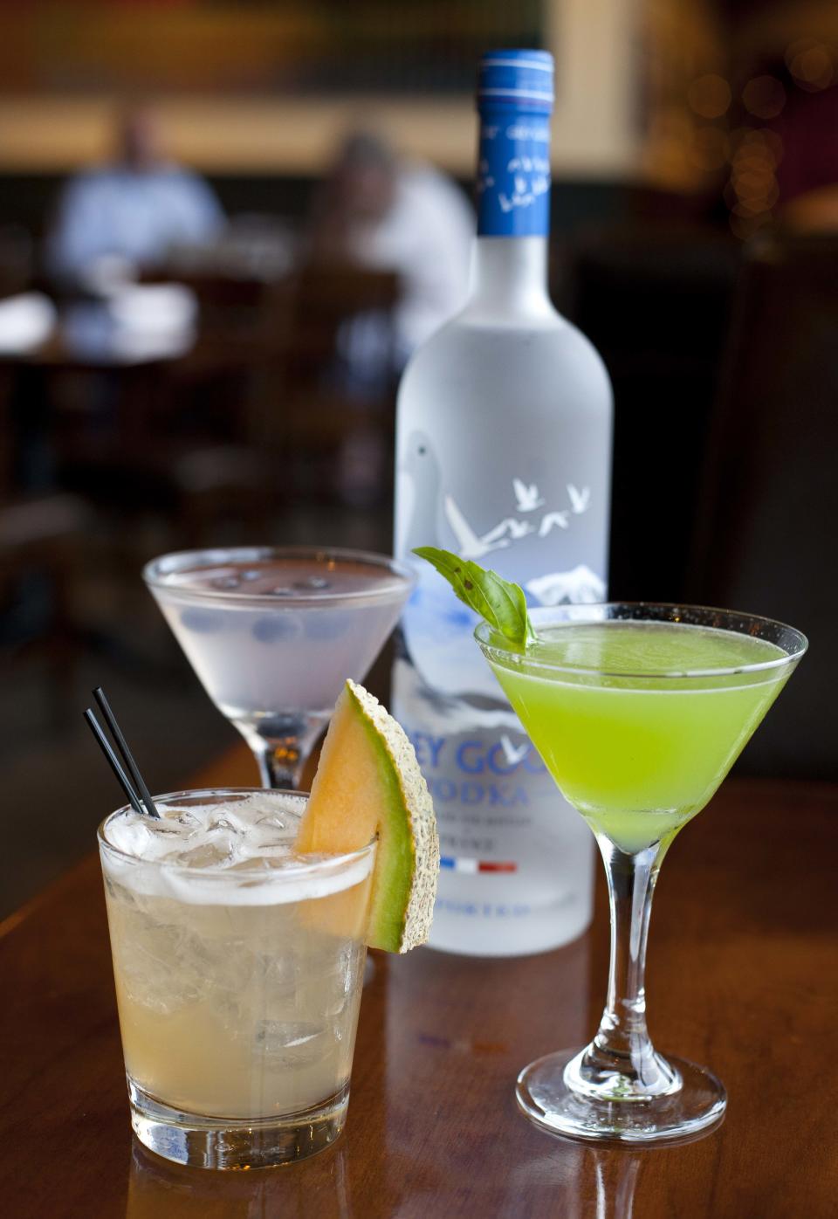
open gripper how much for the cantaloupe slice? Answer: 1.6 inches
Does the width of the vodka bottle @ 508,519 exceed 7.2 inches? Answer: Nope
Give me the longest visible dimension of the vodka bottle @ 508,519. Answer: 13.3 inches
How much length does the martini glass with green drink have? Answer: 6.6 inches
the blue bottle cap, width Answer: 1.0 inches
Please, the length of the cantaloupe slice? Answer: 3.3 inches
Report the depth value at the blue bottle cap. Answer: 30.6 inches
